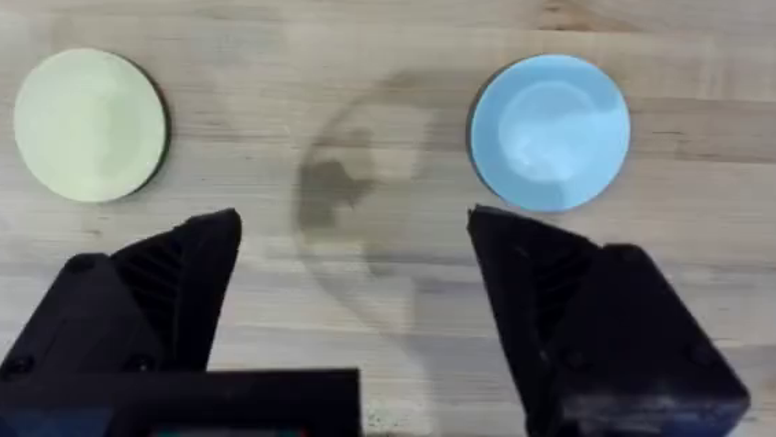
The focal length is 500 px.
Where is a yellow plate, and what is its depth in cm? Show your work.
Location: (89, 111)
Endpoints: (14, 125), (165, 125)
Size in the image = 165 - 14 = 151 px
Real size ≈ 11.7 cm
Distance = focal length * real size / size in the image = 500 * 11.7 / 151 = 38.7 cm
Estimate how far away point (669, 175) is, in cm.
37.7
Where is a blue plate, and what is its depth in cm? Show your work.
Location: (547, 143)
Endpoints: (470, 133), (629, 133)
Size in the image = 629 - 470 = 159 px
Real size ≈ 11.5 cm
Distance = focal length * real size / size in the image = 500 * 11.5 / 159 = 36.2 cm
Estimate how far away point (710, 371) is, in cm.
10.6
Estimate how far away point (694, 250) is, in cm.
38.3
